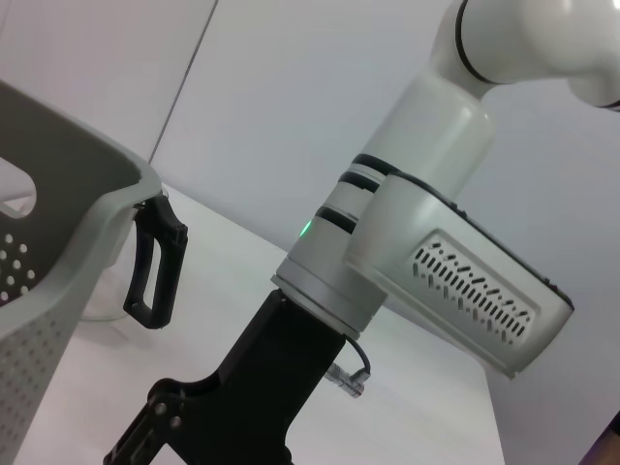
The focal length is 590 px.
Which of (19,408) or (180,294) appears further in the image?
(180,294)

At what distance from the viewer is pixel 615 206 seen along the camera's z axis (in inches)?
32.84

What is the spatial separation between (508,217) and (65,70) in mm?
612

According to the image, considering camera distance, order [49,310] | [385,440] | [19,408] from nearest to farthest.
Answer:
[49,310] < [19,408] < [385,440]

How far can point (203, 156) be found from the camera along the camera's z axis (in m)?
0.908

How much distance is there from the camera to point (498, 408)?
3.085 feet

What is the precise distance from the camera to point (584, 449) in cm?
93.4

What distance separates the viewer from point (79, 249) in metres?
0.225

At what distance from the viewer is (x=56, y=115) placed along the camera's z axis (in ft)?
0.988

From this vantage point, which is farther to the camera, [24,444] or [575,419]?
[575,419]

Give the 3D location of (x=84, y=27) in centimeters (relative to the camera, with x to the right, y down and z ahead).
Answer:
(-22.4, -21.4, 61.0)

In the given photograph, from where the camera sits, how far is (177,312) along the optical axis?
0.588 meters

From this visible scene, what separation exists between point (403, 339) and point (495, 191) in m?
0.252

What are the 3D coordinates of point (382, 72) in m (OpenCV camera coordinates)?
(0.110, -0.232, 0.833)

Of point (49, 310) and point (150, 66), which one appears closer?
point (49, 310)

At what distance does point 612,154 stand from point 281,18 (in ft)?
1.623

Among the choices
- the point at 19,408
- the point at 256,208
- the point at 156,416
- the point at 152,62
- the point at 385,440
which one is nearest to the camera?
the point at 19,408

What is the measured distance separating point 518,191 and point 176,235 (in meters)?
0.557

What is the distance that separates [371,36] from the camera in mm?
823

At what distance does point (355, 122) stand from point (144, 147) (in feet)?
1.069

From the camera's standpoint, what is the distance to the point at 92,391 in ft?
1.411

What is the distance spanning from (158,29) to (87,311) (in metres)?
0.412

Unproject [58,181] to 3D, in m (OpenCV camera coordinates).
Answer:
(-0.126, -0.028, 0.306)
